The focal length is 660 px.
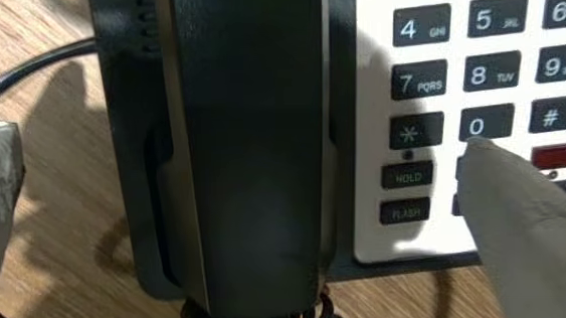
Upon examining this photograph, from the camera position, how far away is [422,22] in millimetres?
170

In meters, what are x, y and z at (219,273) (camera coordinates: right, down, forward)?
(-0.017, 0.030, 0.168)

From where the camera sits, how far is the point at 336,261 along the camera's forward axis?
202 mm

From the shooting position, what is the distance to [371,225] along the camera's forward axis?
0.646 ft

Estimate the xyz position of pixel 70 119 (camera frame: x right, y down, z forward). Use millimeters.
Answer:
(-73, -14, 219)

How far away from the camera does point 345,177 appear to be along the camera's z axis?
0.188 metres

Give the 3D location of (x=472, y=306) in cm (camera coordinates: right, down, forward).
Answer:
(6.7, 5.4, 24.9)

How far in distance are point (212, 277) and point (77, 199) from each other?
0.087 metres

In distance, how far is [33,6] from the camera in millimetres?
202

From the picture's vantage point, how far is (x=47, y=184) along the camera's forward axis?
228 mm

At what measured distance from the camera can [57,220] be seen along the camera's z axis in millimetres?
235

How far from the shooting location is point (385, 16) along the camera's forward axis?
6.61 inches

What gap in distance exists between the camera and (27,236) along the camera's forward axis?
0.236 metres
